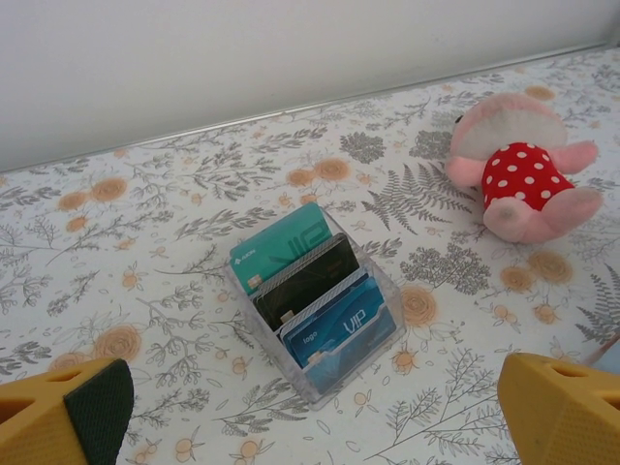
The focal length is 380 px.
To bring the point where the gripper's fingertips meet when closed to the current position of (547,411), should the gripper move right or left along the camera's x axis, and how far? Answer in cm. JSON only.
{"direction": "right", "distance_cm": 4.7}

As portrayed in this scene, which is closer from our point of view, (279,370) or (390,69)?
(279,370)

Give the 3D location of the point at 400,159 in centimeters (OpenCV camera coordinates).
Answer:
(11.7, -9.1, 47.2)

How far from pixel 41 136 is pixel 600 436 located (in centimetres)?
62.7

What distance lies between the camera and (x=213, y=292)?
0.357 metres

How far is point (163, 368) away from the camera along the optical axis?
0.312 metres

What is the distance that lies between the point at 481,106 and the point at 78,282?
17.95 inches

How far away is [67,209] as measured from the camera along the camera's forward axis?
42.5 centimetres

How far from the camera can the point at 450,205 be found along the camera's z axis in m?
0.423

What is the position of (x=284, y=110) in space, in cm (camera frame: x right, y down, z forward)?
(-3.1, -17.5, 54.7)

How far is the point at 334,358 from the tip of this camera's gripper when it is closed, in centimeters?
20.0

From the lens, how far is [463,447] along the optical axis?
274 mm

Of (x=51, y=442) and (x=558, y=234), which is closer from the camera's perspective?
(x=51, y=442)

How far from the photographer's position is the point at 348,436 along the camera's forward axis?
0.280 m

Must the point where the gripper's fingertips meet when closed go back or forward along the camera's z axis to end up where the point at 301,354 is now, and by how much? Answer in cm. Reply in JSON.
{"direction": "forward", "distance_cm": 18.7}

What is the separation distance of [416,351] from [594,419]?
0.269 meters

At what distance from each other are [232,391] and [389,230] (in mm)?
220

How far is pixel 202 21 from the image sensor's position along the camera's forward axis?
474 millimetres

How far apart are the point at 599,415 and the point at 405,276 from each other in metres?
0.307

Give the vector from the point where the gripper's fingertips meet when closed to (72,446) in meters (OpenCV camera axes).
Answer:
(-0.047, 0.007, -0.020)

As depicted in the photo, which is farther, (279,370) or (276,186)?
(276,186)

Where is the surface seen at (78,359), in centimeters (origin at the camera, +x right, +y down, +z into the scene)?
(-19.1, 10.7, 31.7)

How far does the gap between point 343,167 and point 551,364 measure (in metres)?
0.397

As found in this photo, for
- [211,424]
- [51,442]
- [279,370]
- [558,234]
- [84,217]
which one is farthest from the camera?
[84,217]

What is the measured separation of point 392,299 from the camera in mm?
309

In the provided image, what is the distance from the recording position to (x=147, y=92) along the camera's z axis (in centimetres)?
51.7

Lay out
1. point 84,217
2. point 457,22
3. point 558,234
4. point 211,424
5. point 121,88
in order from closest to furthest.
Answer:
1. point 211,424
2. point 558,234
3. point 84,217
4. point 121,88
5. point 457,22
